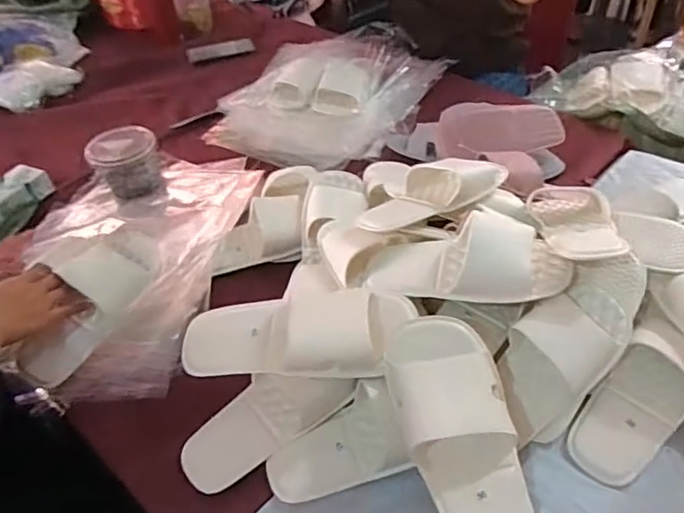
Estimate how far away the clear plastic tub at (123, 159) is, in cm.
95.5
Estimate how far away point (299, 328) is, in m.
0.599
